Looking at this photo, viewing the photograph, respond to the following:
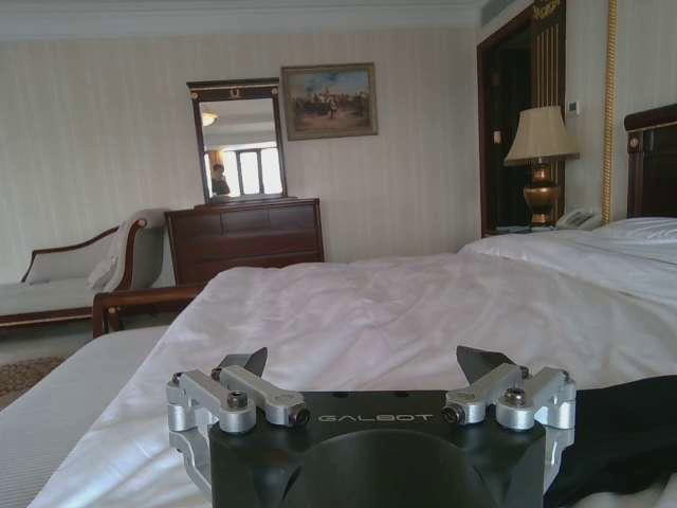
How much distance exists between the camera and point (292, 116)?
3.578 m

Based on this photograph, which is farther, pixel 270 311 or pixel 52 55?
pixel 52 55

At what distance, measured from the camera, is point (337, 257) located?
12.594 ft

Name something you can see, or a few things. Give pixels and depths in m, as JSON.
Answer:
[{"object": "shirt", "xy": [624, 434], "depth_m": 0.474}]

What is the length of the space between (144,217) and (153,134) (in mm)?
988

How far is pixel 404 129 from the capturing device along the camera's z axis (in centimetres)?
375.6

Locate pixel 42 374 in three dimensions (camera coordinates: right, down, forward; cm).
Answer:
(-173.9, 67.4, 242.4)

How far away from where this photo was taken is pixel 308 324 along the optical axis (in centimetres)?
97.0

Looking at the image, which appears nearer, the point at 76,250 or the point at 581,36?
the point at 581,36

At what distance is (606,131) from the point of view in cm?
235.9

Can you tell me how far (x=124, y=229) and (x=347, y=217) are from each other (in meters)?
1.822

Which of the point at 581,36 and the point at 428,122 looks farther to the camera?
the point at 428,122

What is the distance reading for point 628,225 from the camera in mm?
1855

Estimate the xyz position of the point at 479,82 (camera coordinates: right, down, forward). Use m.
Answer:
(1.245, -1.579, 3.708)

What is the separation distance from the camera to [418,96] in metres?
3.730

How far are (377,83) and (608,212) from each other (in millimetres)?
2171

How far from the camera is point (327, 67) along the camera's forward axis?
356.1 cm

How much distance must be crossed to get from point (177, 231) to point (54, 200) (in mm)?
1179
